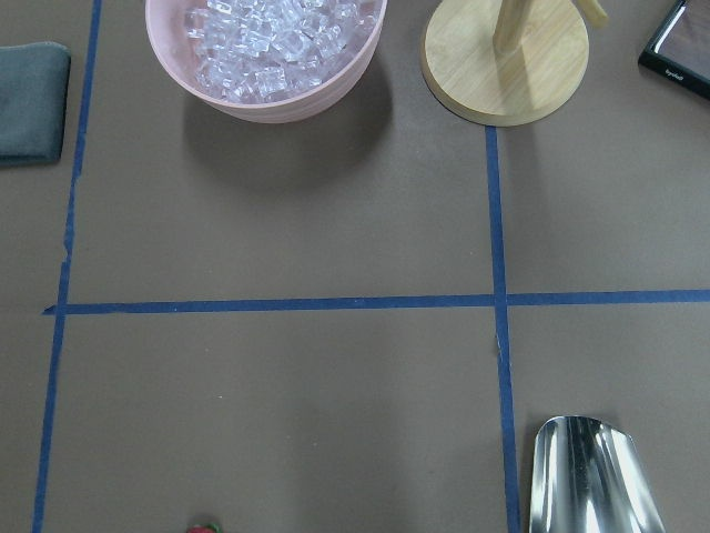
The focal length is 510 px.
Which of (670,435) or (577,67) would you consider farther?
(577,67)

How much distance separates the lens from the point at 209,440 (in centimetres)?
44.0

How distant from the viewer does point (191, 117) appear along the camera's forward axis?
501 millimetres

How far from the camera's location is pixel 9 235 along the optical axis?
500 mm

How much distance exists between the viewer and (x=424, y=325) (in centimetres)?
43.7

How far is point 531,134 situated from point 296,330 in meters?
0.27

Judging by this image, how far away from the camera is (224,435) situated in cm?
43.9

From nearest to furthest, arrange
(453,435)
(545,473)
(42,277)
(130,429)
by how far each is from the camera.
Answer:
(545,473), (453,435), (130,429), (42,277)

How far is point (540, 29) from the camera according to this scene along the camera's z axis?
460 millimetres

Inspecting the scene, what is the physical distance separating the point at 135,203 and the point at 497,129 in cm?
34.5

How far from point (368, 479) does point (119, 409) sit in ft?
0.75

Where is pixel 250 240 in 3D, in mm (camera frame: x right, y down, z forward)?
(-97, -22, 470)

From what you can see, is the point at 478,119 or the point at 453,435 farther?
the point at 478,119

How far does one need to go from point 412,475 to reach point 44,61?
52.8cm

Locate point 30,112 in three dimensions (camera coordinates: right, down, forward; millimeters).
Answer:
(-322, -150, 506)

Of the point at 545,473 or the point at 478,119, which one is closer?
the point at 545,473

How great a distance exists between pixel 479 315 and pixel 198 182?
0.941ft

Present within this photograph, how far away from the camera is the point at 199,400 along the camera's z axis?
447mm

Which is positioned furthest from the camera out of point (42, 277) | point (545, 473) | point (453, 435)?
point (42, 277)

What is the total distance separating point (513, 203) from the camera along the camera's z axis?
1.470 ft

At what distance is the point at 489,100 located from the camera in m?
0.46

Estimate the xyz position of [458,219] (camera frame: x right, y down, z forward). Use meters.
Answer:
(0.090, -0.040, 0.451)

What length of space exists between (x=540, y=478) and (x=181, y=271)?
1.146 feet
